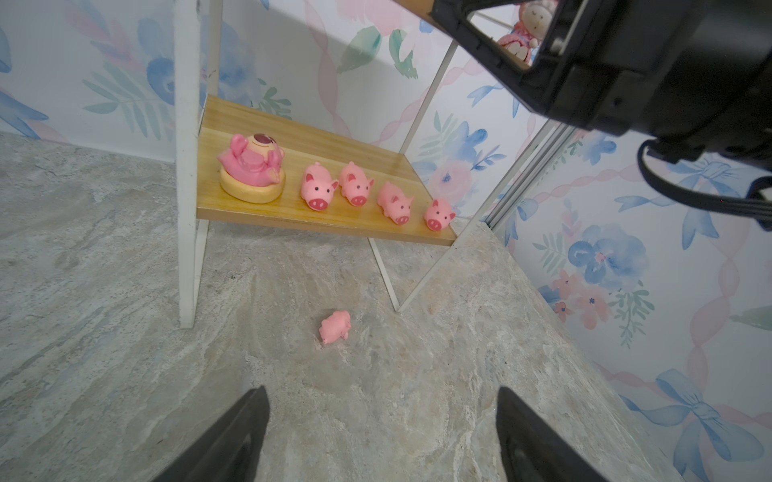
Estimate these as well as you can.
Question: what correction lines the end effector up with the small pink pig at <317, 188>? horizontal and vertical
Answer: Left by 58 mm, then up by 19 mm

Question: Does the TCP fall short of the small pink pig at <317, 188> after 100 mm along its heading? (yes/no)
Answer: Yes

